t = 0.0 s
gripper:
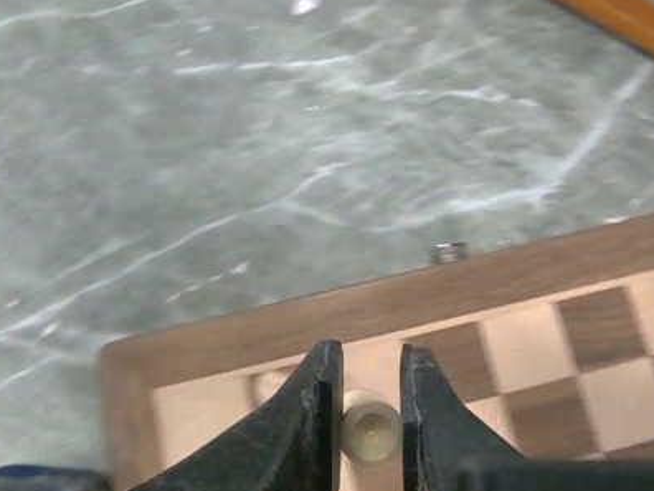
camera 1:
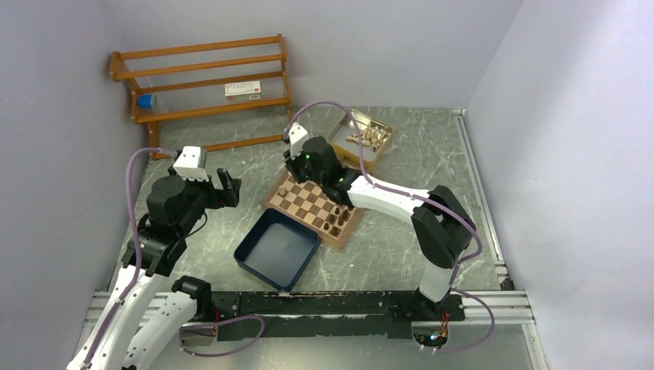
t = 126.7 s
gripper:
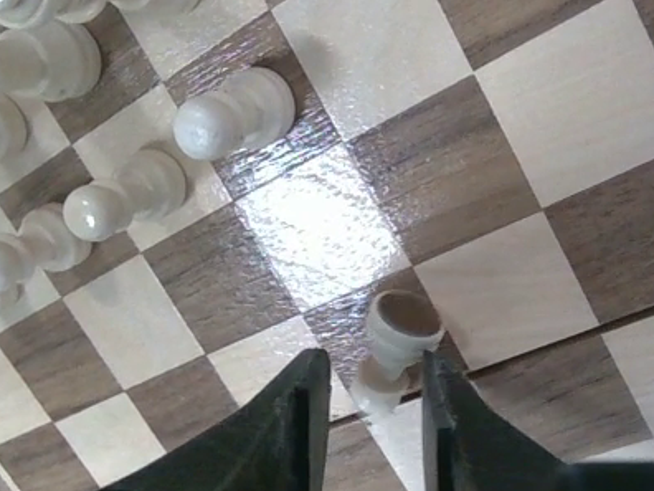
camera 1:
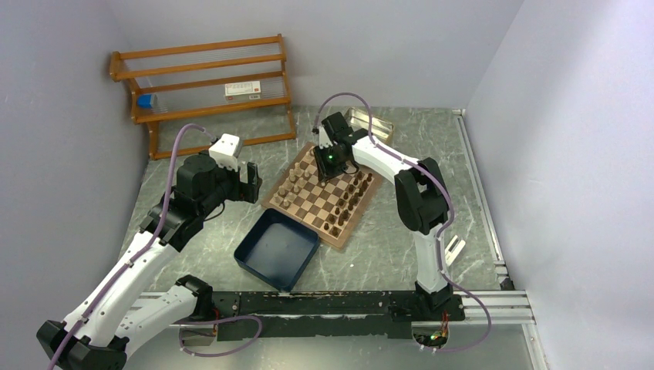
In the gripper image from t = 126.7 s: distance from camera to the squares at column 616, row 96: 5.0 inches
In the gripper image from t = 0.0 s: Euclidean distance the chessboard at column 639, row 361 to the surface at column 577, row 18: 6.9 inches
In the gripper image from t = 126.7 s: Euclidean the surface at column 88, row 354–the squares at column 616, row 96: 5.8 inches
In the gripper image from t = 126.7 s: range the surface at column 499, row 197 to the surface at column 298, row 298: 2.1 inches
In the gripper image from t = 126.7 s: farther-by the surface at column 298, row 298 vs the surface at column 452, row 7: 1.4 inches
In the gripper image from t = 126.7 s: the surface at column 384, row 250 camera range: 6.1 inches
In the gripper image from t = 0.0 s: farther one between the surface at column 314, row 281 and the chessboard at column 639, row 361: the surface at column 314, row 281
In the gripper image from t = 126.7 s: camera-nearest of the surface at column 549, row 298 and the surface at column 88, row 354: the surface at column 549, row 298
